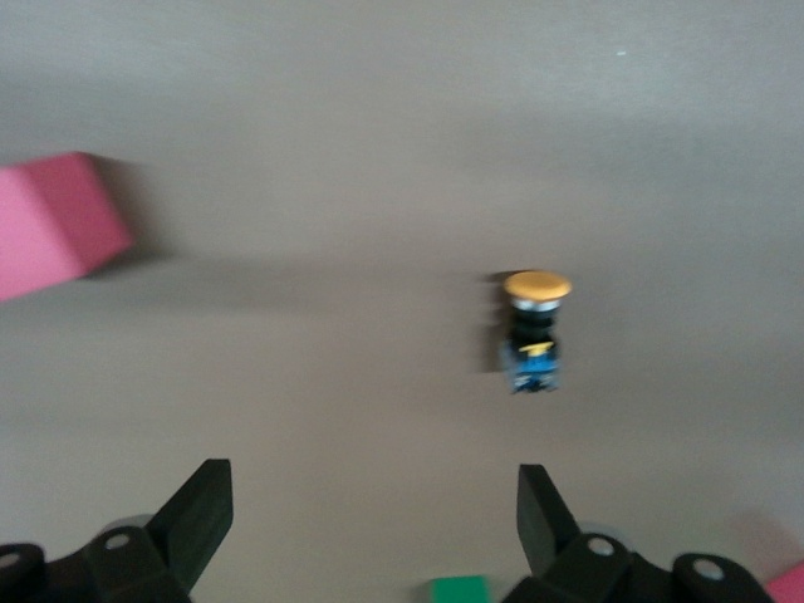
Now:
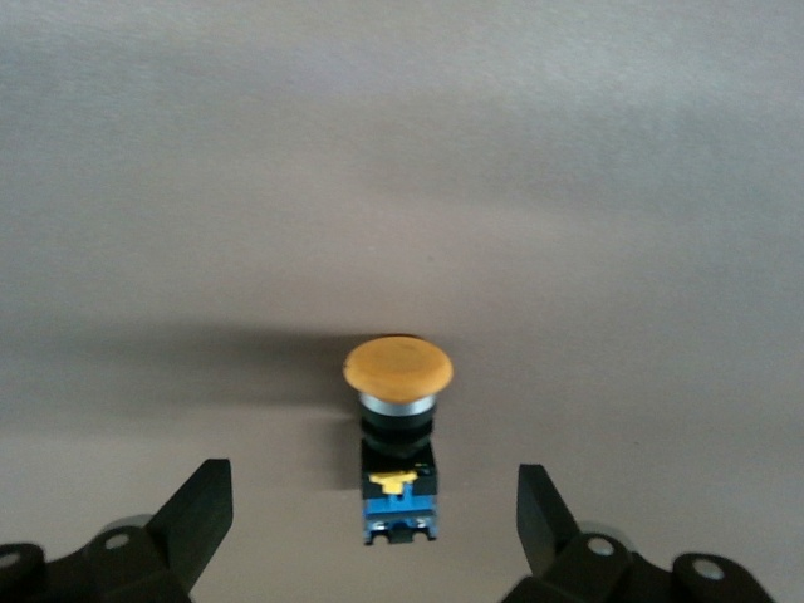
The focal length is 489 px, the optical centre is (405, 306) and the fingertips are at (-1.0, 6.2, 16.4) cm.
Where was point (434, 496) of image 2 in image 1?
[556, 361]
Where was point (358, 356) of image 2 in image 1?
[512, 279]
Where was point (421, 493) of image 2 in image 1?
[551, 358]
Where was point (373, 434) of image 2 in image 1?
[522, 322]
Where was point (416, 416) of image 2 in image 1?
[547, 311]
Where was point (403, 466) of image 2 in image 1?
[540, 341]
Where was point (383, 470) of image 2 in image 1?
[527, 344]
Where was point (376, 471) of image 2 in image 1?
[522, 345]
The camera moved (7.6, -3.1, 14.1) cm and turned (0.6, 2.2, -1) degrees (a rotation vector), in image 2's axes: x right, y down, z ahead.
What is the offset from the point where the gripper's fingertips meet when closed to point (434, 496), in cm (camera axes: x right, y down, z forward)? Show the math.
Same point in image 1: (556, 361)
Lens distortion: small
Corrected for the turn = (556, 361) rotated by (-0.6, -2.2, 1) degrees = (535, 368)
Shift in y = 368 − 496 = -128 px
Pixels from centre = 368 − 306 = 62 px
Depth = (focal length × move down − pixels from centre × move ahead) ÷ shift = (489 × (-3.1) − 62 × 14.1) ÷ (-128) = (-1515.9 − 874.2) ÷ (-128) = -2390.1 ÷ (-128) = 18.7 cm
Right of the camera = (x − centre x) × depth ÷ focal length = (434 − 405) × 18.7 ÷ 489 = 1.1 cm
Down from the camera = (y − centre y) × depth ÷ focal length = (496 − 306) × 18.7 ÷ 489 = 7.3 cm
Offset = (right, down, depth) − fingertips = (1.1, 7.3, 18.7) − (-1.0, 6.2, 16.4) = (2.1, 1.1, 2.3) cm
Between the fingers? no
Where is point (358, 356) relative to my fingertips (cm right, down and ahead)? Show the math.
Same point in image 1: (512, 279)
Lens distortion: small
Corrected for the turn = (512, 279) rotated by (-0.6, -2.2, 1) degrees = (493, 286)
Shift in x = 493 − 358 = 135 px
Pixels from centre = 493 − 405 = 88 px
Depth = (focal length × move right − pixels from centre × move ahead) ÷ shift = (489 × 7.6 − 88 × 14.1) ÷ 135 = (3716.4 − 1240.8) ÷ 135 = 2475.6 ÷ 135 = 18.3 cm
Right of the camera = (x − centre x) × depth ÷ focal length = (358 − 405) × 18.3 ÷ 489 = -1.8 cm
Down from the camera = (y − centre y) × depth ÷ focal length = (356 − 306) × 18.3 ÷ 489 = 1.9 cm
Offset = (right, down, depth) − fingertips = (-1.8, 1.9, 18.3) − (-1.0, 6.2, 16.4) = (-0.8, -4.3, 1.9) cm
Between the fingers? no
